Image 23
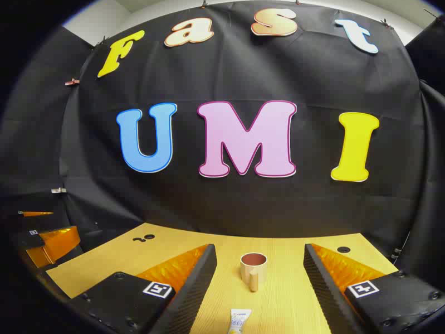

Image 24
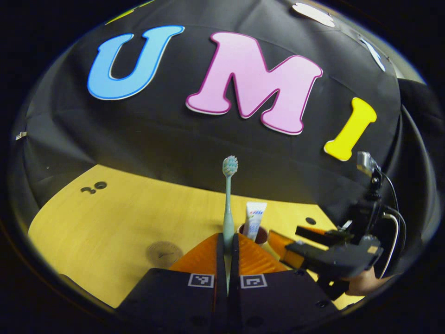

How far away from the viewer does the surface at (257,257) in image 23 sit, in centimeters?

45.8 centimetres.

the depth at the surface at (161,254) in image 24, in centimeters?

26.9 centimetres.

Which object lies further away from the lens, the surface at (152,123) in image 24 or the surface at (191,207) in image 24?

The surface at (191,207) in image 24.

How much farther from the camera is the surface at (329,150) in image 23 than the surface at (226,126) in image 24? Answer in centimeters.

13.0 centimetres.

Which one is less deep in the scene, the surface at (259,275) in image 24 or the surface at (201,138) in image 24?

The surface at (259,275) in image 24.

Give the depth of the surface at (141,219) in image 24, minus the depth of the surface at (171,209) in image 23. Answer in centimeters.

-44.7 centimetres.

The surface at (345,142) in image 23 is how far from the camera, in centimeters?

52.8 centimetres.

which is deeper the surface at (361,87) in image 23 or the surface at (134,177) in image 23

The surface at (134,177) in image 23.

